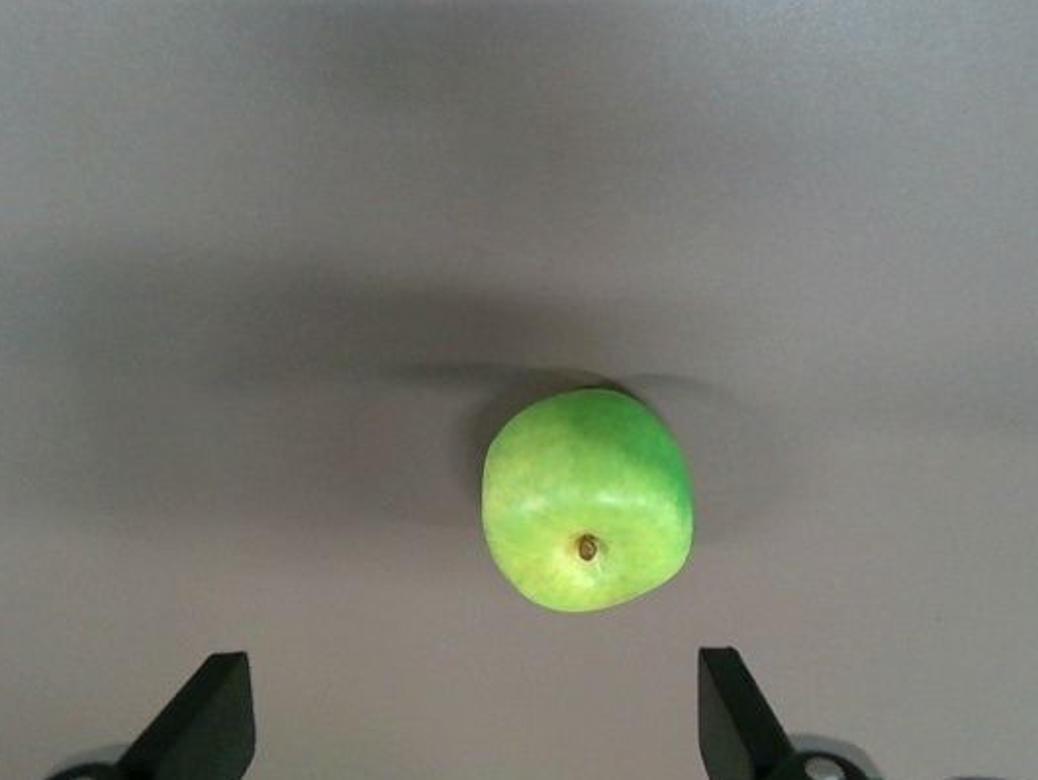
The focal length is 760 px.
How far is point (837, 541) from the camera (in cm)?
33.3
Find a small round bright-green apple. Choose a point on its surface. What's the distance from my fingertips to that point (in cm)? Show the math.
Where the fingertips would meet: pixel (476, 663), depth ≈ 16.4 cm
Small round bright-green apple: pixel (584, 477), depth ≈ 26.1 cm
Forward = object depth − fingertip depth = 26.1 − 16.4 = 9.7 cm
Right of the fingertips ≈ 3.1 cm
Down from the fingertips ≈ -2.9 cm
Total distance = √(forward² + right² + down²) = √(9.7² + 3.1² + (-2.9)²) = 10.6 cm
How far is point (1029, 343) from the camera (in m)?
0.282
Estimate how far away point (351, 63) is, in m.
0.262
